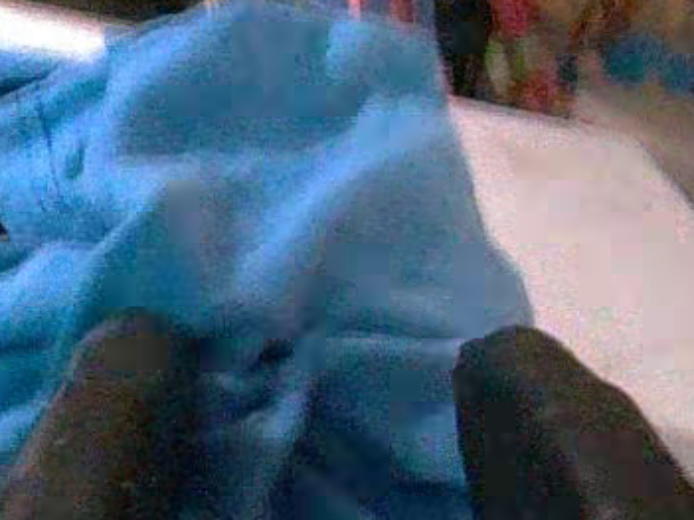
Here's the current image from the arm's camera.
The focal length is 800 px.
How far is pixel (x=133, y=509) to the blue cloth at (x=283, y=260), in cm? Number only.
4.8
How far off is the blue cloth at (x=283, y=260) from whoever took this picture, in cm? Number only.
10.7
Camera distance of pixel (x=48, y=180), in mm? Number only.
126
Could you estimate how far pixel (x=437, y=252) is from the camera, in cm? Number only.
13.0
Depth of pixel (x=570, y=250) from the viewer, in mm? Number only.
446
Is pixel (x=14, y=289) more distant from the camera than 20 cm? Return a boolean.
false
